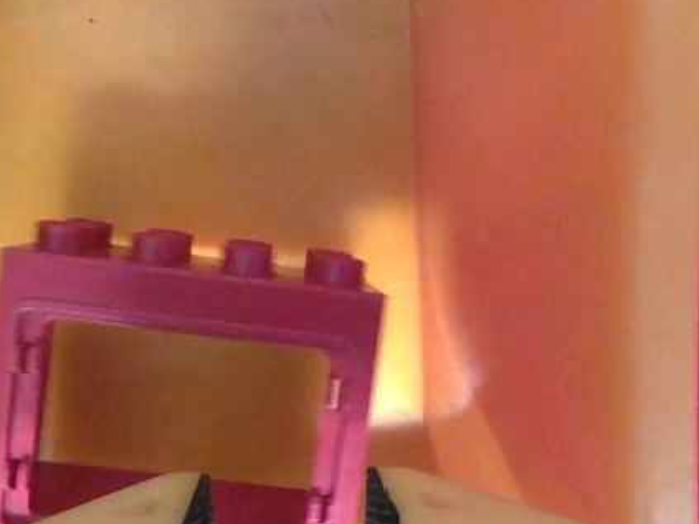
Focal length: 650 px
<question>what is distance of the red open-frame lego @ (187, 280) to the camera
Report lengths in centimetres. Reply in plain English.</question>
<answer>The depth is 10.4 centimetres.</answer>
<question>Can you estimate how far the spot at pixel (318, 333) is from the yellow-orange container @ (180, 57)? Report lengths in centimetres. Reply in plain English.</question>
<answer>Somewhere around 6.4 centimetres.</answer>
<question>Estimate the distance that separates the red open-frame lego @ (187, 280) and the spot at pixel (681, 349). Report lengths in centimetres. Reply in plain English.</question>
<answer>roughly 7.0 centimetres</answer>
<question>Of the yellow-orange container @ (180, 57) and the spot at pixel (681, 349), which is a longer way from the camera? Reply in plain English.</question>
<answer>The yellow-orange container @ (180, 57) sits farther back.</answer>
